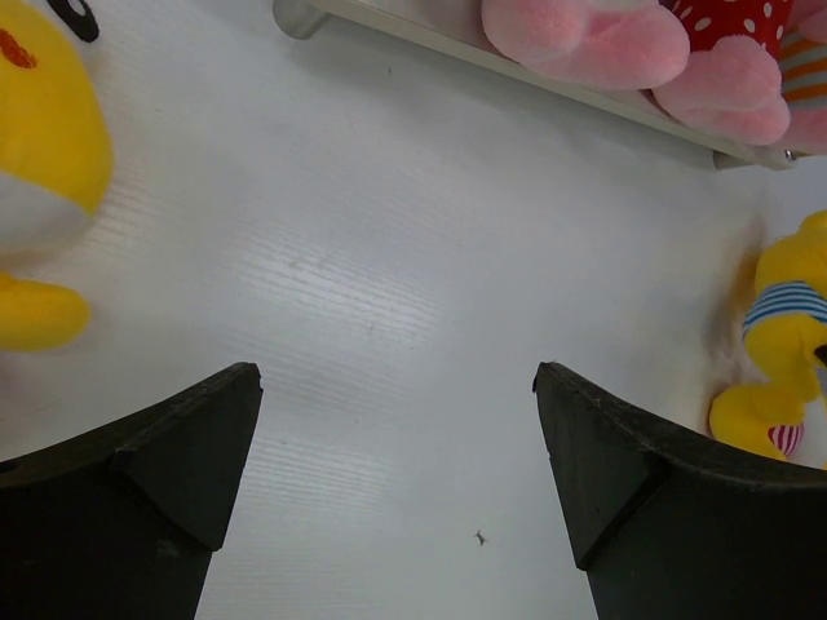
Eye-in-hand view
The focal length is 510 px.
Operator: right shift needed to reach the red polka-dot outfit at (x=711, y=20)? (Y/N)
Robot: Y
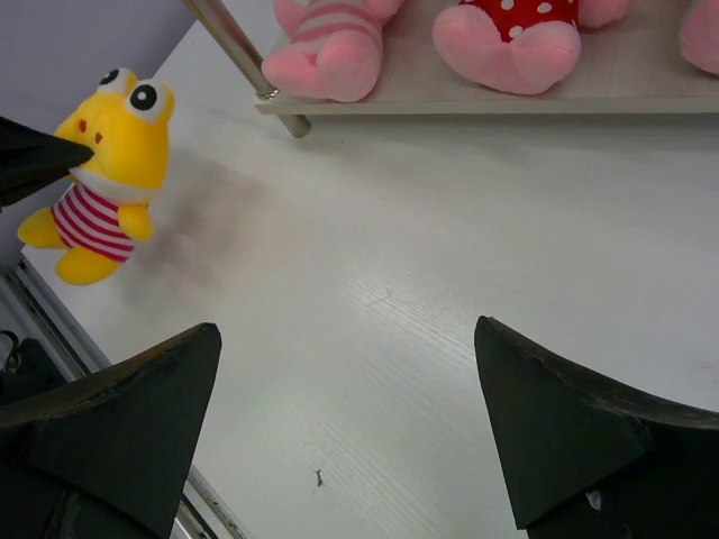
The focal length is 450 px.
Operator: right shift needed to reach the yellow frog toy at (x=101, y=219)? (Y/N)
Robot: N
